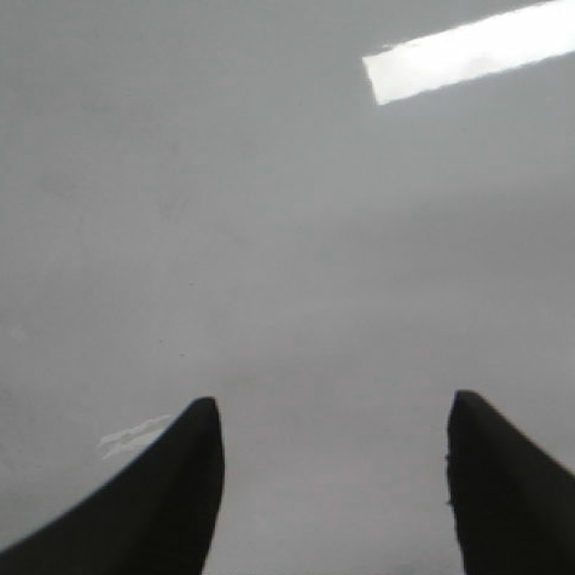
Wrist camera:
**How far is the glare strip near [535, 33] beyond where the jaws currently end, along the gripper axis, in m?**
0.177 m forward.

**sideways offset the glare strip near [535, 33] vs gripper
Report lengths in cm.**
Around 8.7 cm to the right.

